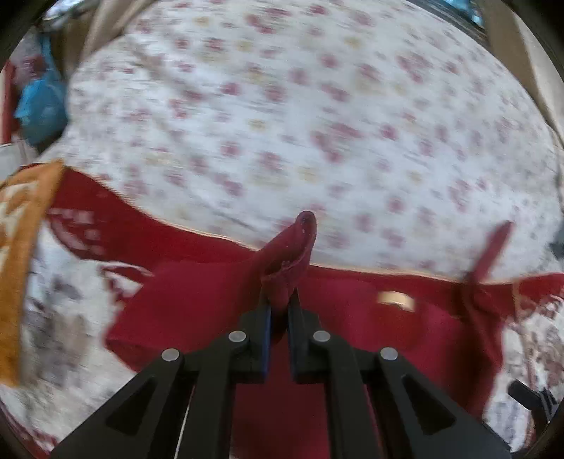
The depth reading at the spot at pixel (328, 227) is 30.7 cm.
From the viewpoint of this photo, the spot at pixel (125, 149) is 29.0 cm away.
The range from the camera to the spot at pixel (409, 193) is 28.5 cm.
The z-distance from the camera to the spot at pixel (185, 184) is 30.1 cm.
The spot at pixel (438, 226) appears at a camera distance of 29.3 cm.
